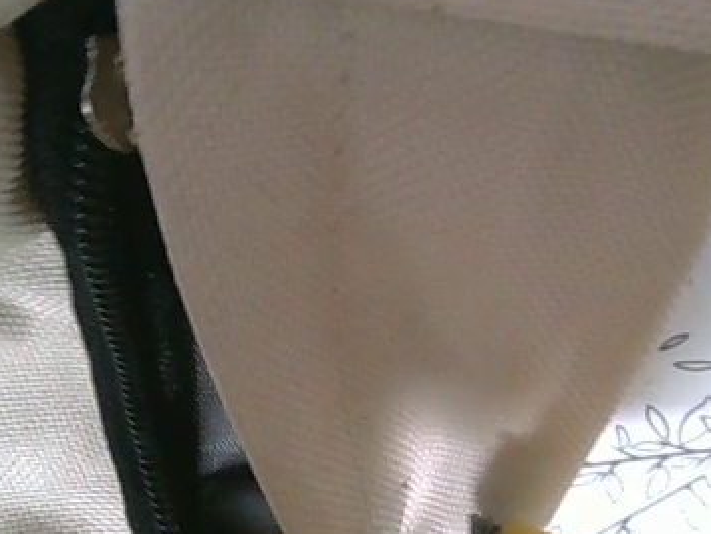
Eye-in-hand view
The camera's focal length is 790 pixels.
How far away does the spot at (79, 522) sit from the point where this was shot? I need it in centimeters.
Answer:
11 cm
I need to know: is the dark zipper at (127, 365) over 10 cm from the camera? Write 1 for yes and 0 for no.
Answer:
0
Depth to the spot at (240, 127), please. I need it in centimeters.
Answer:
6 cm
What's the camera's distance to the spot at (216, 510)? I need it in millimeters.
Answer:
99 mm
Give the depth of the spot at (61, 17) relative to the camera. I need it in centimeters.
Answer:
6 cm
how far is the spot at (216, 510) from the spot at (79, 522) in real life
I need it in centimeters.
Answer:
2 cm
